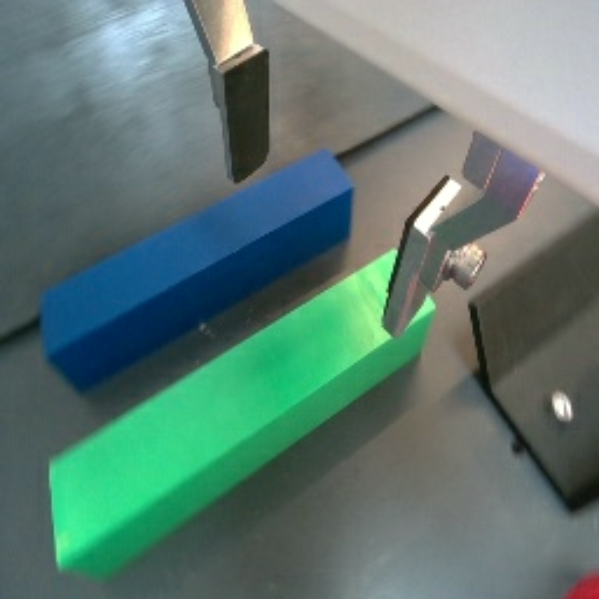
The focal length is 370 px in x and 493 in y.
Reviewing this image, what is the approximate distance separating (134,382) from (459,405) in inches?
7.76

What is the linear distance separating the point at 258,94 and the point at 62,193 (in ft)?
0.579

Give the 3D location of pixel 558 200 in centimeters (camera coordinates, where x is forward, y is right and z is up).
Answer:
(27.5, 20.1, 5.8)

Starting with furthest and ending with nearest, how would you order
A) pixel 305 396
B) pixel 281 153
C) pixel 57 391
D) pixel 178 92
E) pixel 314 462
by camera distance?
pixel 281 153, pixel 178 92, pixel 57 391, pixel 314 462, pixel 305 396

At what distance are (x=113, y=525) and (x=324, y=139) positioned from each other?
24.3cm

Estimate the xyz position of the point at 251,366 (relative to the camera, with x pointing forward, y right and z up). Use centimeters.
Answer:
(18.8, -2.1, -2.5)

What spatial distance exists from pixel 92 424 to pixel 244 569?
114mm

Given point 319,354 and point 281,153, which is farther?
point 281,153

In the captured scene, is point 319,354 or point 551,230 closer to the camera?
point 319,354

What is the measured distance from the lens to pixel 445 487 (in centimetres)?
19.1

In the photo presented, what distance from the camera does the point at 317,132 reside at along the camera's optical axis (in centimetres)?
29.4

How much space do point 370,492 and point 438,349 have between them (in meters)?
0.080

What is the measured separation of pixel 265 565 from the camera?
18.0 cm

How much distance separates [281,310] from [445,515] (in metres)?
0.131

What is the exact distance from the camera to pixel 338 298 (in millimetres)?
203

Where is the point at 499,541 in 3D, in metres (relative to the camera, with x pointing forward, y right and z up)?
(0.178, 0.102, -0.088)

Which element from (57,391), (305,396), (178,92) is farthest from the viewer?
(178,92)

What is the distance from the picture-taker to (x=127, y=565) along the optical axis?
18.4 cm

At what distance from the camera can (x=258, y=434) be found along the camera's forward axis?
0.577 ft

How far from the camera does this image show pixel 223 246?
0.226 metres

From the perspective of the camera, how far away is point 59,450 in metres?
0.213

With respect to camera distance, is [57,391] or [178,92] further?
[178,92]

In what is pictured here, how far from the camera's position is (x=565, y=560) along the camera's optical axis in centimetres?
17.3
